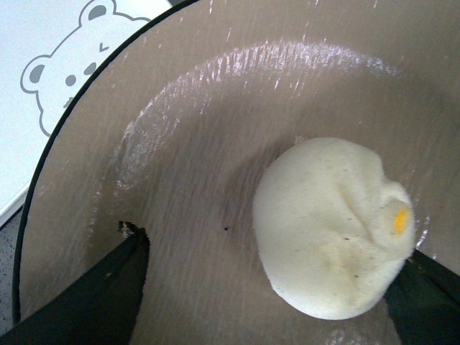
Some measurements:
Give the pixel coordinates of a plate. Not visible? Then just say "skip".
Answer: [179, 144]
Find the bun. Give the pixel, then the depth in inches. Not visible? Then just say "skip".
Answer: [331, 226], 3 inches
